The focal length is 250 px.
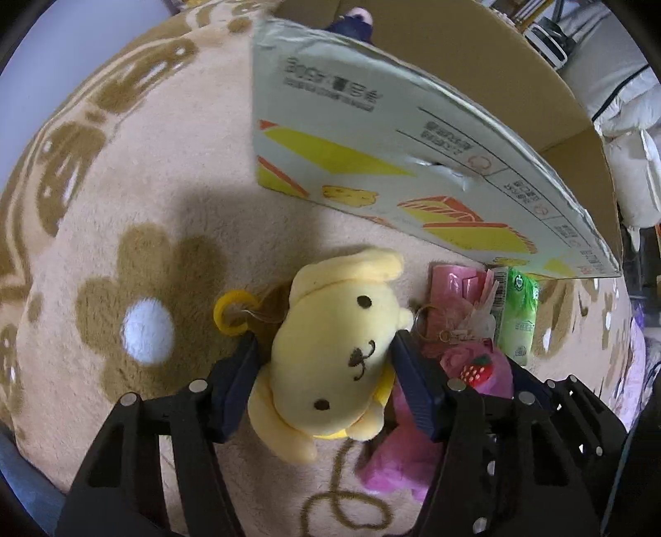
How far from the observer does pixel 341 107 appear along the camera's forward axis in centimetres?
6.1

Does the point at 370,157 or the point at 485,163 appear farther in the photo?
the point at 370,157

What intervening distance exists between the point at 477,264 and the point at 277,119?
0.559ft

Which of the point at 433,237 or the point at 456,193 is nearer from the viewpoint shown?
the point at 456,193

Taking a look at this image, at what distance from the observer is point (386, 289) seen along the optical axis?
118 millimetres

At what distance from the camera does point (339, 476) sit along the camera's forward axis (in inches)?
4.95

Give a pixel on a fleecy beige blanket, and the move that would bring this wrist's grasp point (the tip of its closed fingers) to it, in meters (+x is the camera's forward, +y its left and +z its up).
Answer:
(123, 206), offset (-0.015, 0.124, 0.073)

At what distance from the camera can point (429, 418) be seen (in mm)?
66

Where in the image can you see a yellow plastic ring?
(231, 313)

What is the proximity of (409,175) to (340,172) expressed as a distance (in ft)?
0.095

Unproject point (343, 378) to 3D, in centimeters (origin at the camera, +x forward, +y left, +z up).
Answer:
(9.8, -0.7, -4.5)

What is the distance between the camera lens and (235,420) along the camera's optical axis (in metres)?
0.073

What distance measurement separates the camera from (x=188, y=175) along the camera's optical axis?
0.422ft

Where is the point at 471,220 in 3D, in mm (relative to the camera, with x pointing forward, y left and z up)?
(109, -70, 24)

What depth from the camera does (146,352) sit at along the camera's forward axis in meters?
0.107

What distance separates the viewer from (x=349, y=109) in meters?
0.061

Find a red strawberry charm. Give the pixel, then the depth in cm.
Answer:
(474,367), 9.7 cm

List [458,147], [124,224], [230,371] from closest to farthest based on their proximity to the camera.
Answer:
[458,147] → [230,371] → [124,224]

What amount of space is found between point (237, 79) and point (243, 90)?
0.015 meters

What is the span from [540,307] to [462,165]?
232 mm

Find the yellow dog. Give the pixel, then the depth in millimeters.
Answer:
(334, 355), 99 millimeters
